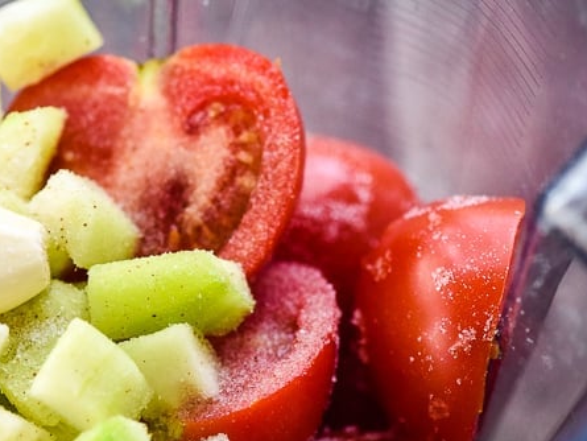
Work out which of the point at x=359, y=21 and the point at x=123, y=310 is closer to the camera.
point at x=123, y=310

Let me know how far beyond the point at x=63, y=428 the tomato half with seeds at x=184, y=144 sits along the viewing direction. I need it in inches. Leave out the unit.
1.8

In this picture, how far from the camera is the point at x=269, y=411? I need it in inches. Leave out the unit.
10.5

